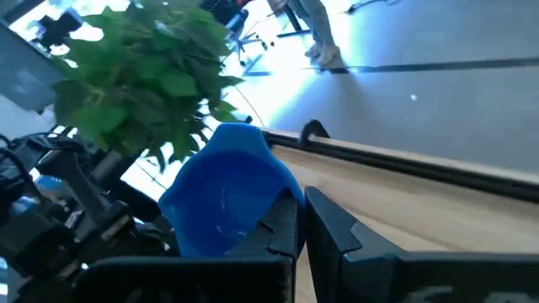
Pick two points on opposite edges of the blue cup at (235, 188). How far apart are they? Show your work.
Actual size ≈ 5.2 cm
Endpoints: (164, 192), (298, 185)
Apparent size = sqrt((298 - 164)^2 + (192 - 185)^2) = 134 px
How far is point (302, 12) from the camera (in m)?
2.303
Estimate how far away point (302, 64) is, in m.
2.730
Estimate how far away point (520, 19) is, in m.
1.679
